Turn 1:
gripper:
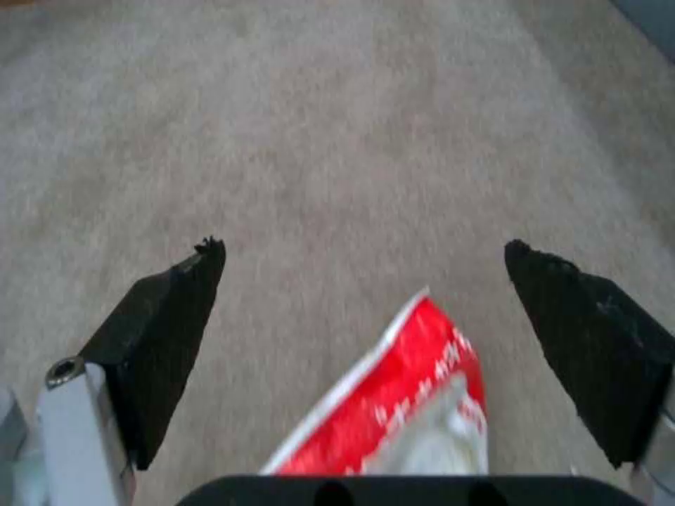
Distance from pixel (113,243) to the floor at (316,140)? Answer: Approximately 23.4 cm
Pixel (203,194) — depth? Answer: Approximately 37.9 cm
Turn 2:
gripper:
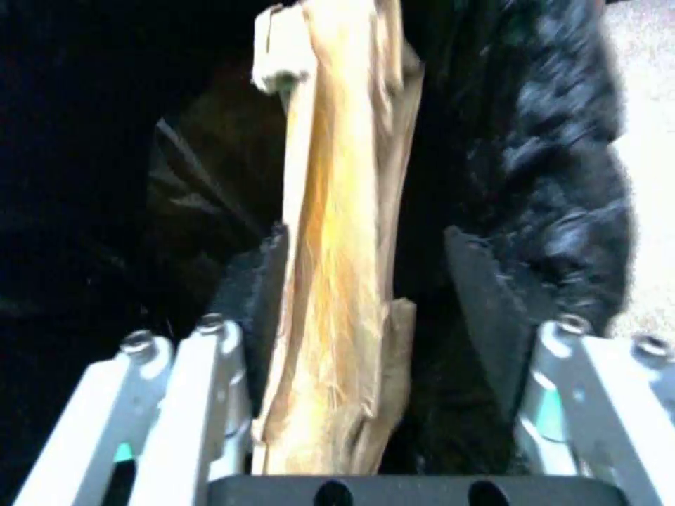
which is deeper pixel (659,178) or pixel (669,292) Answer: Pixel (659,178)
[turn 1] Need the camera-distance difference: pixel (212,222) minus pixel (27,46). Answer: Approximately -27.2 cm
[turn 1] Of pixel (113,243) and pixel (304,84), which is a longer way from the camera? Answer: Pixel (304,84)
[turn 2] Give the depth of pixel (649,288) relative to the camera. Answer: Approximately 40.2 cm
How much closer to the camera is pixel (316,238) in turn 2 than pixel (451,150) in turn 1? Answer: 21.5 cm
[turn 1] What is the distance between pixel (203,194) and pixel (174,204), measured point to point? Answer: Approximately 3.3 cm
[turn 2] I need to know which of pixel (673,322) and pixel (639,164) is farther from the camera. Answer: Pixel (639,164)
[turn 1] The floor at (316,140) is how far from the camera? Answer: Approximately 40.2 cm
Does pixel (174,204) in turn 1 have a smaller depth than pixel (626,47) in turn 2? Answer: Yes
